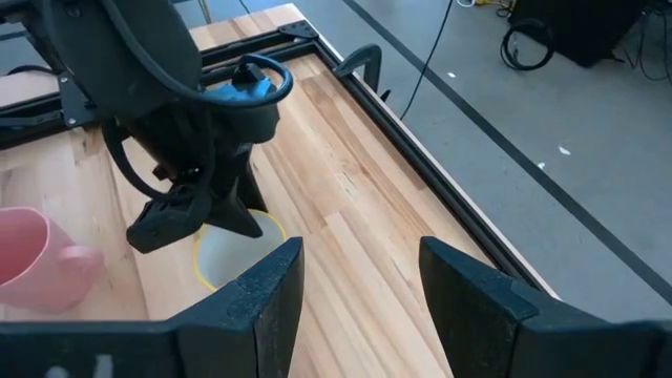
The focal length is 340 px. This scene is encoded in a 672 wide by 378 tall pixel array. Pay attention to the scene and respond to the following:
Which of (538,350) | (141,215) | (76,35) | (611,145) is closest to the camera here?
(538,350)

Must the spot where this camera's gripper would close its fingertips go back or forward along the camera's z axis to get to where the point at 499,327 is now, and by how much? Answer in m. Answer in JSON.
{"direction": "back", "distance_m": 0.044}

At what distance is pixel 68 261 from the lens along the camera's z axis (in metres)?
0.337

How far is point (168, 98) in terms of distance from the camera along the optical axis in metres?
0.191

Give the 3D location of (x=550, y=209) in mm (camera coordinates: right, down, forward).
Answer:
(939, 80, 1472)

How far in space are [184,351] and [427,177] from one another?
0.474 m

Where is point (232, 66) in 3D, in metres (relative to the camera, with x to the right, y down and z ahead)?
(-0.180, -0.220, 0.603)

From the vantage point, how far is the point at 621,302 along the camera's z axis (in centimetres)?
126.3

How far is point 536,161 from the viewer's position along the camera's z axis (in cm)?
162.0

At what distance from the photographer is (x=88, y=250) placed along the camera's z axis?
1.130 feet

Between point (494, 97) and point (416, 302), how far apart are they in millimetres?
1786

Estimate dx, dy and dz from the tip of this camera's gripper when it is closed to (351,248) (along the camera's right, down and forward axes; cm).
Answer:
(1.1, 5.4, 32.3)

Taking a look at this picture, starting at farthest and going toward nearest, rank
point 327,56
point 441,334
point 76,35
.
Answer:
1. point 327,56
2. point 76,35
3. point 441,334

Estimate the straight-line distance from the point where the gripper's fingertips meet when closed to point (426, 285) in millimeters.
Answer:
21

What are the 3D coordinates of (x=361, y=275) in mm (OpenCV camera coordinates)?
(33, 102, 412)

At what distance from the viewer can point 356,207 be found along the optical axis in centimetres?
46.5

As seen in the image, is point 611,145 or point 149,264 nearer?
point 149,264

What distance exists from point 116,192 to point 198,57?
1.191 ft

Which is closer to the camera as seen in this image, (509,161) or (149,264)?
(149,264)

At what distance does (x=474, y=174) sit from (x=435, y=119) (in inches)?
14.82

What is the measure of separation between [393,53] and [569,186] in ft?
3.969

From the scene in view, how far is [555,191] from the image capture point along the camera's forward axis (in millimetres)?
1526

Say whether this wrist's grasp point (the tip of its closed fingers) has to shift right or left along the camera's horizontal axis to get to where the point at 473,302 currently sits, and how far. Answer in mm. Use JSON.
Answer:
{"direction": "right", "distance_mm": 20}

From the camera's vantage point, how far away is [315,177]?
1.609 ft

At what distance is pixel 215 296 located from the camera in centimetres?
6.7

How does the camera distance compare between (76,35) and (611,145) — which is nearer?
(76,35)

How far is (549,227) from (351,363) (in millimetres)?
1385
